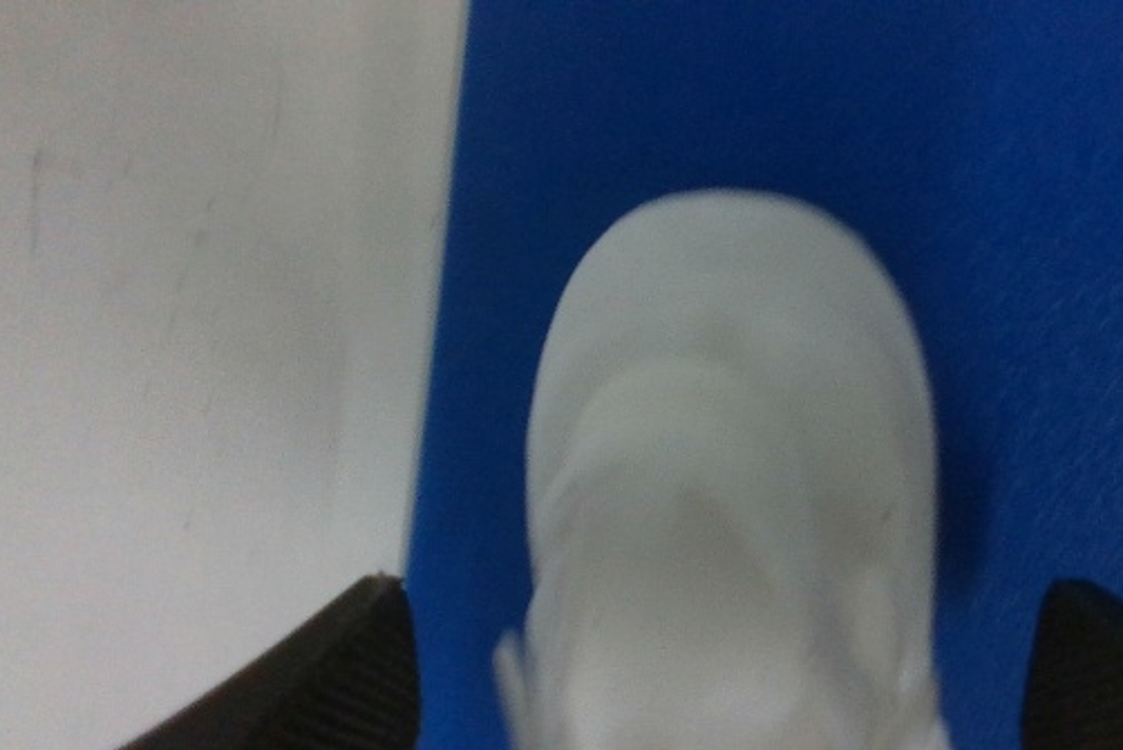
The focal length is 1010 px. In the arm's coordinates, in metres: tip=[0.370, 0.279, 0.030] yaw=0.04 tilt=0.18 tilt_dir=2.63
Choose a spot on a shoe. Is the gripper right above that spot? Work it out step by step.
Shoe: pixel (725, 448)
Going straight down, the gripper lands at: (707, 681)
Gap right in the image ≈ 0.001 m
Gap up in the image ≈ 0.027 m
Image right, in the arm's axes = (cos(yaw), sin(yaw)) = (cos(0.04), sin(0.04)) = (0.999, 0.040)
Image up, in the arm's axes = (-sin(yaw), cos(yaw)) = (-0.040, 0.999)
Move = gap right × image right + gap up × image up = 0.001 × (0.999, 0.040) + 0.027 × (-0.040, 0.999) = (0.000, 0.027) m
Target = tip + move = (0.370, 0.279) + (0.000, 0.027) = (0.370, 0.306) m
Length of the move = √(0.000² + 0.027²) = 0.027 m
Lined up (within 0.02 m)? 0.027 ≥ 0.02, so no
